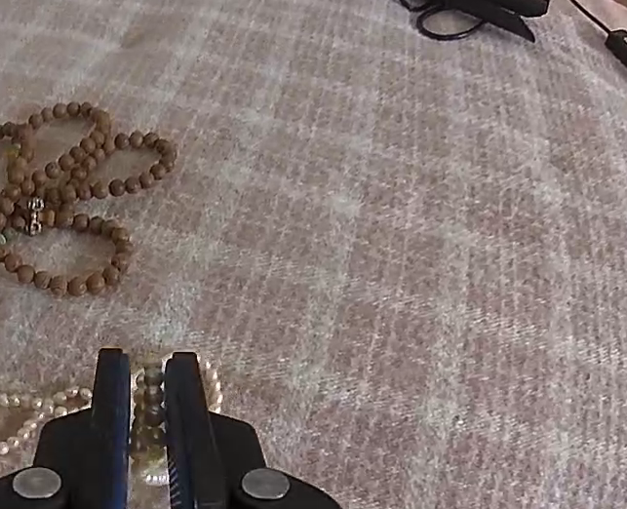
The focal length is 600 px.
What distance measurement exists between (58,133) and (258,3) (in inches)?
6.32

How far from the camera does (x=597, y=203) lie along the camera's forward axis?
0.276 meters

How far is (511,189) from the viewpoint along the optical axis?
10.68 inches

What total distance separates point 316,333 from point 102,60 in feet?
0.615

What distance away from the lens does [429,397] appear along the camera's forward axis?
0.203m

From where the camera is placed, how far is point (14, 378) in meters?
0.179

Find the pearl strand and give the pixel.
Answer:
(24, 414)

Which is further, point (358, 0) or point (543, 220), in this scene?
point (358, 0)

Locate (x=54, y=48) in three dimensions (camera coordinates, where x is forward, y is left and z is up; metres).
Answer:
(0.291, 0.137, 0.113)

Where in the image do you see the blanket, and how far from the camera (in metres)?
(375, 215), 0.250 metres

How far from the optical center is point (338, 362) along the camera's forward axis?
8.09 inches

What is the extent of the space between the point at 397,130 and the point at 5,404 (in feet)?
0.693

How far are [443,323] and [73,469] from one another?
0.552 ft

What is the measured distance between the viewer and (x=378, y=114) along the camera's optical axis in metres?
0.293

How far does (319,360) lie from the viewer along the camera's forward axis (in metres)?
0.205

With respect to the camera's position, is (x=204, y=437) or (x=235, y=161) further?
(x=235, y=161)

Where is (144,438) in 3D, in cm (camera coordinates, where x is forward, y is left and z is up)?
(10.7, 3.0, -3.5)

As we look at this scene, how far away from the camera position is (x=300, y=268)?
22.7 cm

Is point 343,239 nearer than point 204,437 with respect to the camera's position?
No
